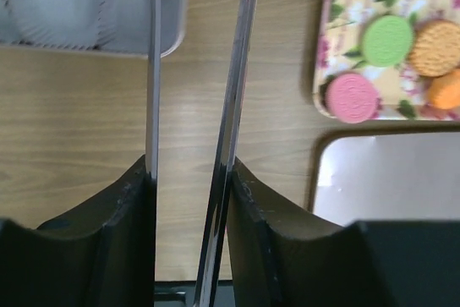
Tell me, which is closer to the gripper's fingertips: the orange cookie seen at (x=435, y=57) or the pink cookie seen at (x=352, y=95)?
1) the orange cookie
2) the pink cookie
2) the pink cookie
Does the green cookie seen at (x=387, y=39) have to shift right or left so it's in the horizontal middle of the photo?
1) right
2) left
2) left
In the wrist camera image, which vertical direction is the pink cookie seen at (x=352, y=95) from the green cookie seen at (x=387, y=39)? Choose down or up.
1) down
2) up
1) down
